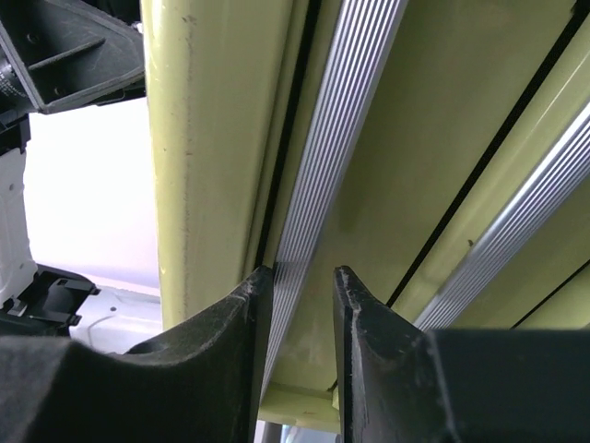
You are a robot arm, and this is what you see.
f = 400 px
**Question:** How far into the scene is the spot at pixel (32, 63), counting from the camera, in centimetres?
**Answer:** Roughly 23.2 centimetres.

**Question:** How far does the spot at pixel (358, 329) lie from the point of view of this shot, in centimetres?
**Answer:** Roughly 8.5 centimetres.

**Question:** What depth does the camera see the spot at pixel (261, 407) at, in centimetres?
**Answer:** Roughly 23.6 centimetres.

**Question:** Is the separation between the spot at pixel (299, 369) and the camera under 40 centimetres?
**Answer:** Yes.

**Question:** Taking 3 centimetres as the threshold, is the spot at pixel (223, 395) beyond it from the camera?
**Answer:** Yes.

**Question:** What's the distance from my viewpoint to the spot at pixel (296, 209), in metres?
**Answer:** Roughly 0.129 metres.

